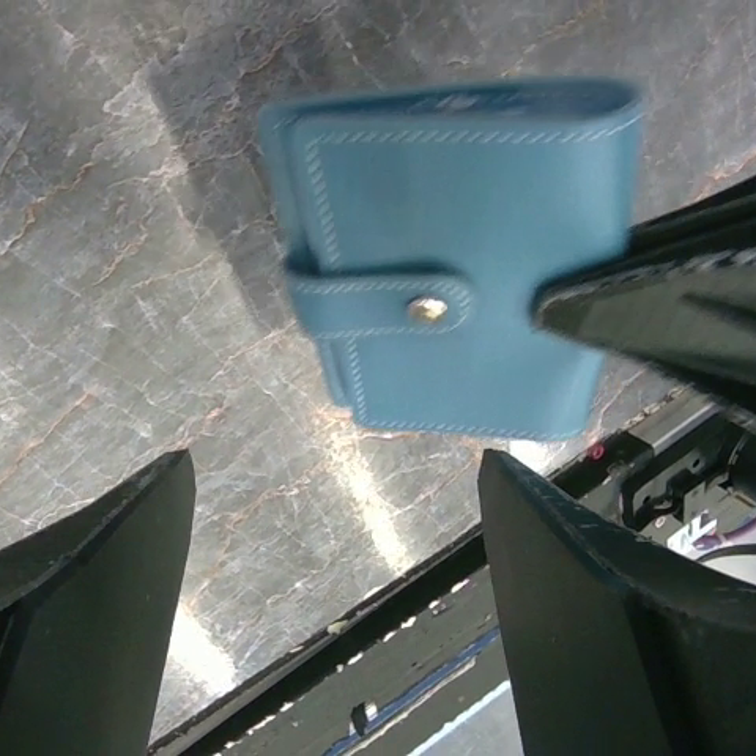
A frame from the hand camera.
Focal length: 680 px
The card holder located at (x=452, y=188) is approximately 7.9 centimetres in width.
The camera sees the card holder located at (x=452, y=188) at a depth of 14.9 centimetres.
